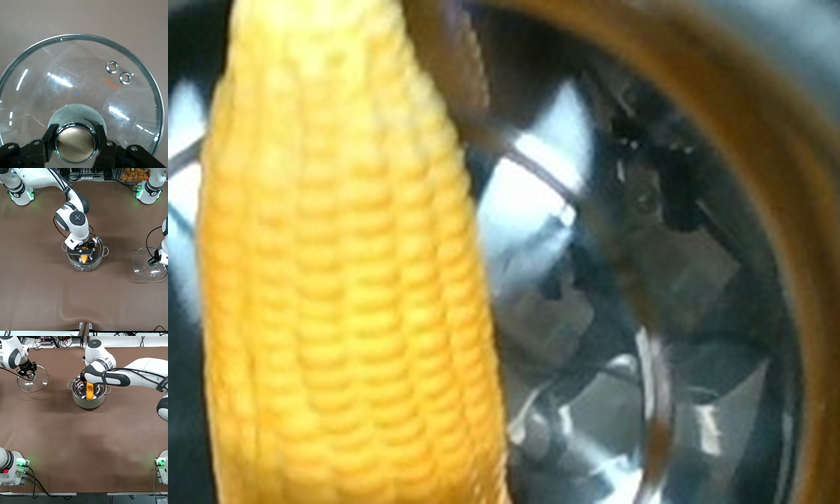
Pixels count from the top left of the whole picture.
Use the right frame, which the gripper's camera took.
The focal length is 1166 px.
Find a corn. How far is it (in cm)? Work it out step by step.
Position in the image: (358, 439)
Endpoints: (205, 364), (495, 340)
Size in the image = √((495 - 205)² + (364 - 340)²) = 291 px
Physical size ≈ 4.4 cm
Distance = focal length × physical size / size in the image = 1166 × 4.4 / 291 = 17.6 cm
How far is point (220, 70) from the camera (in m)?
0.210
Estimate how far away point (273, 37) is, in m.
0.163
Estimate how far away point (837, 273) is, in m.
0.208
